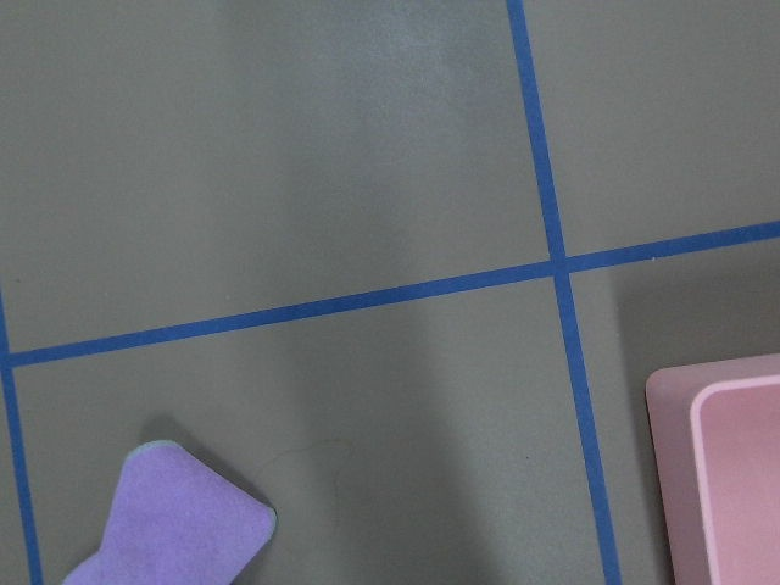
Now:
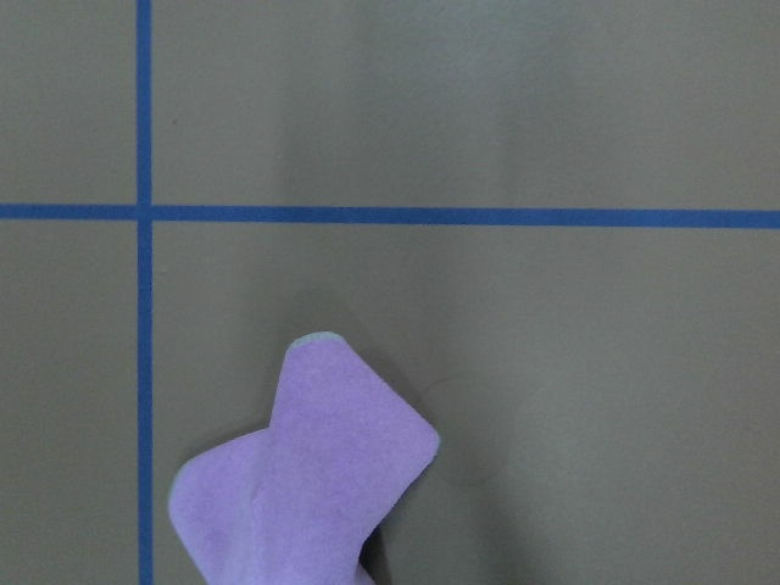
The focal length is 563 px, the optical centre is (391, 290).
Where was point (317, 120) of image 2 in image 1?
[90, 309]
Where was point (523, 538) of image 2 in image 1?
out of view
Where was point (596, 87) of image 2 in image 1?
[279, 240]
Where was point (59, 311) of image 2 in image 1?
out of view
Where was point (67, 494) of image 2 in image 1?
out of view
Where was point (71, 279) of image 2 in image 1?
out of view
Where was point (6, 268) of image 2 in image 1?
out of view
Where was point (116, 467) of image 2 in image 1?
out of view
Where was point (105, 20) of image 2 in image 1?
out of view
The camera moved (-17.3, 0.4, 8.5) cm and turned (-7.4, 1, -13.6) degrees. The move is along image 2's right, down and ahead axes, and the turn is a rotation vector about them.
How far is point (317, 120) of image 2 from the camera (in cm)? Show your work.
Match in image 1: (90, 309)
Lens distortion: small
Corrected for the turn = (90, 309) rotated by (7.4, -1, 13.6) degrees = (86, 162)
Disparity in x = 86 - 317 = -231 px
Pixels from centre = 86 - 391 = -305 px
Depth = (focal length × move right - pixels from centre × move ahead) / disparity = (563 × (-17.3) - (-305) × 8.5) / (-231) = (-9739.9 - (-2592.5)) / (-231) = -7147.4 / (-231) = 30.9 cm
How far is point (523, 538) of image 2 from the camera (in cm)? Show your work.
Match in image 1: out of view, so can't triangulate
Estimated depth ≈ 31.9 cm
